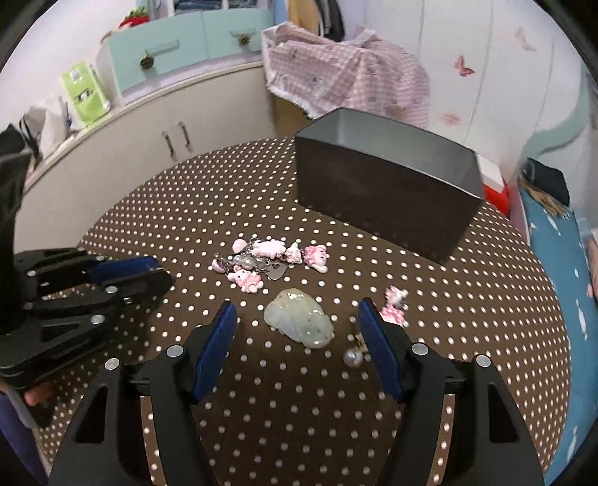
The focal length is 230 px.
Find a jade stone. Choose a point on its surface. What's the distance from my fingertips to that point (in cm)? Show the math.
Where the fingertips would meet: pixel (296, 312), depth ~ 12.9 cm
Jade stone: pixel (299, 323), depth ~ 12.9 cm
Forward = object depth - fingertip depth = 12.9 - 12.9 = 0.0 cm
Right of the fingertips ~ 0.2 cm
Down from the fingertips ~ 0.7 cm
Straight-line distance = sqrt(forward**2 + right**2 + down**2) = sqrt(0.0**2 + 0.2**2 + 0.7**2) = 0.7 cm
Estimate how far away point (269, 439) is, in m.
0.093
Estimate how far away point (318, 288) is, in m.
0.153
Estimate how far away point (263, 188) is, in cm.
22.5
